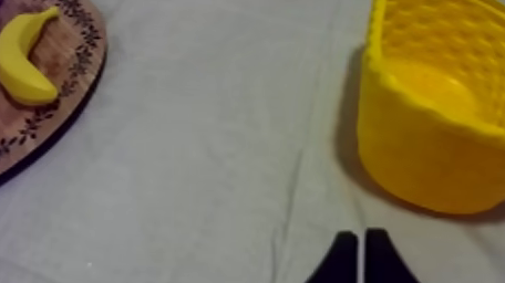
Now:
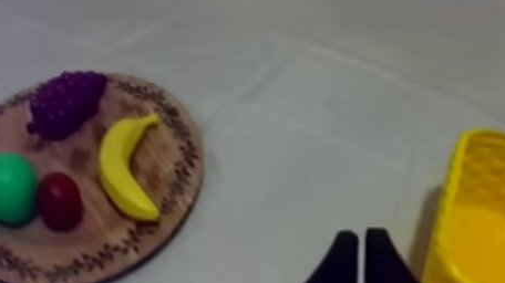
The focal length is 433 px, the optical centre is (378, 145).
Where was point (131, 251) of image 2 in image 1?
[28, 139]
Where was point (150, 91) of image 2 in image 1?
out of view
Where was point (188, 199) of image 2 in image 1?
[91, 77]
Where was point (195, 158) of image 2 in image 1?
[97, 39]
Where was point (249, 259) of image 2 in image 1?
[160, 129]
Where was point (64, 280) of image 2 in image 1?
out of view
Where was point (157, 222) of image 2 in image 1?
[57, 105]
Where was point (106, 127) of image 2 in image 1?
[3, 26]
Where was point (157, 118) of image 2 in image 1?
[58, 11]
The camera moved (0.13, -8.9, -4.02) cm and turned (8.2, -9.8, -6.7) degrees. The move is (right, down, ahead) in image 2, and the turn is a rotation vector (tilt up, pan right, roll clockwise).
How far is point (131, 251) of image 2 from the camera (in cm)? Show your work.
Match in image 1: (28, 139)
Lens distortion: too large to triangulate
Depth: about 33.2 cm
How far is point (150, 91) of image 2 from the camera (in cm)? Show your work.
Match in image 1: out of view, so can't triangulate
Depth: about 47.6 cm
